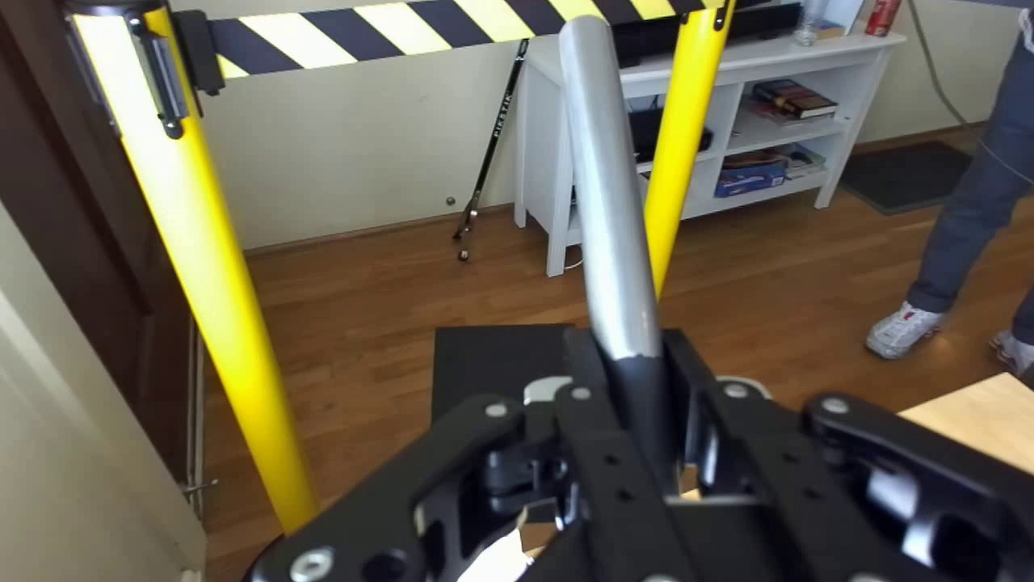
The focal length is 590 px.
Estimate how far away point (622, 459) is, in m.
0.098
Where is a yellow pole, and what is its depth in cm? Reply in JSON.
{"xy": [701, 33], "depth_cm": 77.1}
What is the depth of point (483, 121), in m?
1.897
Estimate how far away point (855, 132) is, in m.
2.038
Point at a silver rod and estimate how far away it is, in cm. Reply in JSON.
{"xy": [619, 277], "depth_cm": 15.6}
